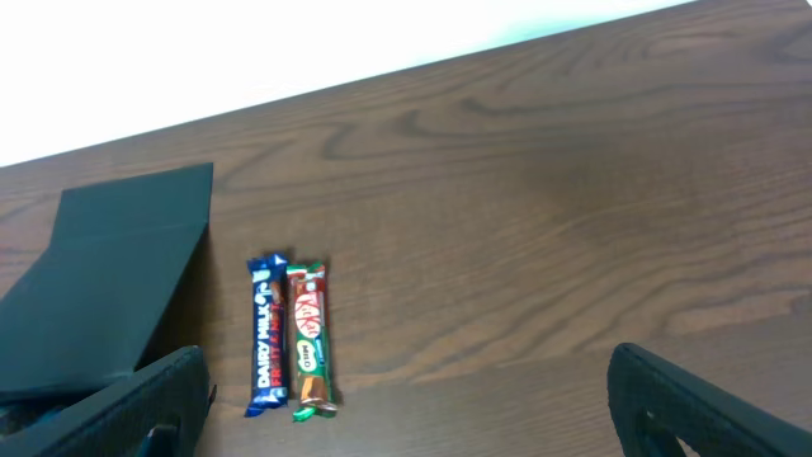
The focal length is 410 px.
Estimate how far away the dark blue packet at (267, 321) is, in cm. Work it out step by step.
Physical span: about 13.9 cm
Edges: (266, 408), (268, 257)
Apparent span = sqrt((268 - 266)^2 + (408 - 257)^2) = 151 px
Depth = focal length * physical span / apparent span = 410 * 13.9 / 151 = 37.7 cm
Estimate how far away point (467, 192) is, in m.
0.42
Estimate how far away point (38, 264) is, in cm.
44.6
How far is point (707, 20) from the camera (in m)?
0.46
